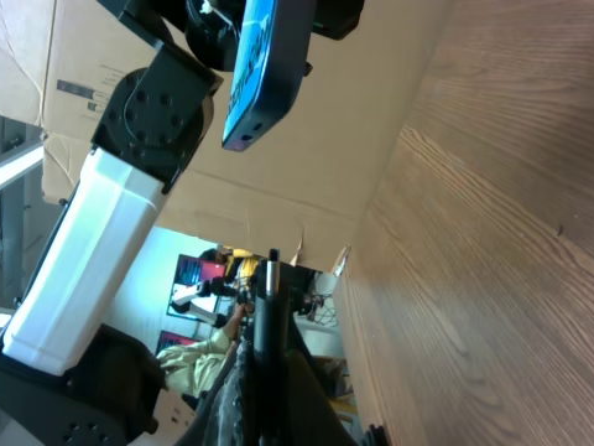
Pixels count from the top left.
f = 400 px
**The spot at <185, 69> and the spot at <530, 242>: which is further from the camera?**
The spot at <530, 242>.

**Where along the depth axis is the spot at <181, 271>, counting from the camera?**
Roughly 3438 millimetres.

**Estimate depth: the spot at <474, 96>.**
Roughly 561 millimetres.

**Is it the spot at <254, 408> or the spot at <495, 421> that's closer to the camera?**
The spot at <254, 408>.

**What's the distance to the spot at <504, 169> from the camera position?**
Roughly 464 millimetres.

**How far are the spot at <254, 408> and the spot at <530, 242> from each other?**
Roughly 405 millimetres.

